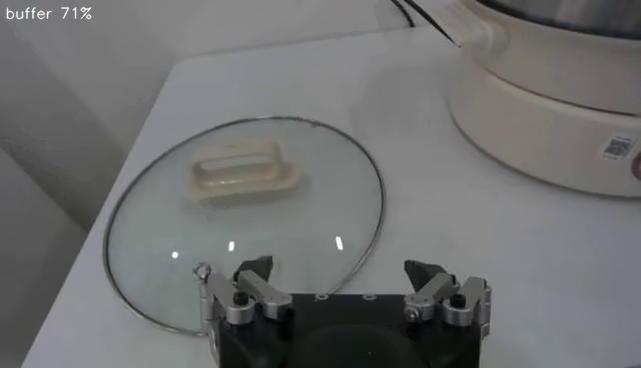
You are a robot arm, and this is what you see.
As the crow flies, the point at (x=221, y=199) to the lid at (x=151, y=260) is 3.4in.
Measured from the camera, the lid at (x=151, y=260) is 11.9in away.
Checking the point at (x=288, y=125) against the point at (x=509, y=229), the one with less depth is the point at (x=509, y=229).
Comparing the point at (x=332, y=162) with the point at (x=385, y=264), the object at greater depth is the point at (x=332, y=162).
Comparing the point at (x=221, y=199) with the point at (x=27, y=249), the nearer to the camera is the point at (x=221, y=199).
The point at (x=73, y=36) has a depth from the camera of 22.4in.
